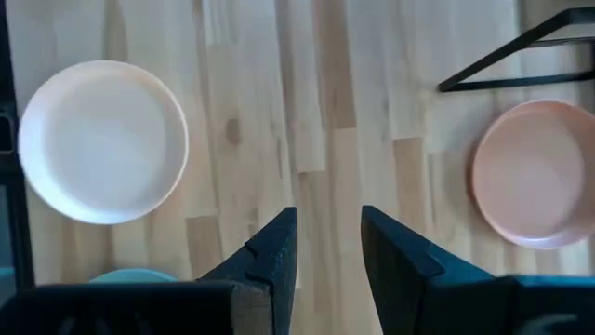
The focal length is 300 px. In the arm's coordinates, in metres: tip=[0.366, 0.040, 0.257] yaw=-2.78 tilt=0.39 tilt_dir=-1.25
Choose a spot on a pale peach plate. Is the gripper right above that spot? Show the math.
Pale peach plate: pixel (534, 159)
Going straight down, the gripper lands at: (306, 189)
Gap right in the picture ≈ 0.298 m
Gap up in the picture ≈ 0.040 m
Picture right, in the arm's axes = (cos(yaw), sin(yaw)) = (cos(-2.78), sin(-2.78)) = (-0.935, -0.354)
Picture up, in the arm's axes = (-sin(yaw), cos(yaw)) = (0.354, -0.935)
Move = gap right × picture right + gap up × picture up = 0.298 × (-0.935, -0.354) + 0.040 × (0.354, -0.935) = (-0.264, -0.143) m
New position = tip + move = (0.366, 0.040) + (-0.264, -0.143) = (0.102, -0.103) m
Length of the move = √((-0.264)² + (-0.143)²) = 0.300 m
Lined up (within 0.02 m)? 0.300 ≥ 0.02, so no
